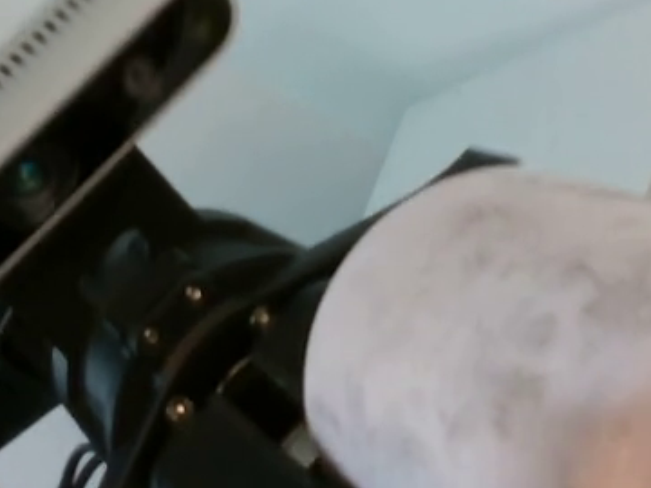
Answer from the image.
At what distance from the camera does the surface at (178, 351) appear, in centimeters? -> 22.3 cm
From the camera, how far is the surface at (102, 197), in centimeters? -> 25.6 cm
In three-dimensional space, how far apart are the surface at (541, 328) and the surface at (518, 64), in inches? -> 38.0 in
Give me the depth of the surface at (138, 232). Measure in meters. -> 0.268 m
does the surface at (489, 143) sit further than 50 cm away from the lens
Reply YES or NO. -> YES
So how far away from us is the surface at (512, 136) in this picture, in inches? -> 40.3 in
